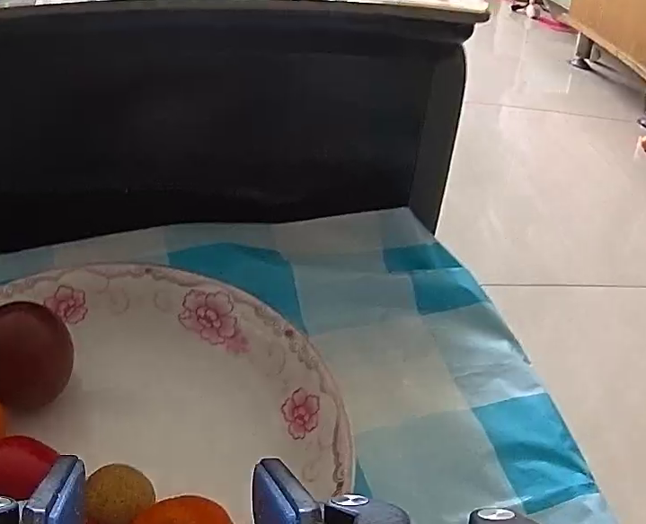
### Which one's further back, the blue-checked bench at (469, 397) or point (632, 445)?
point (632, 445)

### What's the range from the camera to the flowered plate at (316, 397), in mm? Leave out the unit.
233

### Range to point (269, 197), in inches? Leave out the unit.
13.2

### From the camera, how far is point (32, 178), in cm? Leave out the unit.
29.7

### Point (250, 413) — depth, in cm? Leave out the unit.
24.4

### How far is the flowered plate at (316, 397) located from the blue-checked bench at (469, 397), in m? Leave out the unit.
0.080

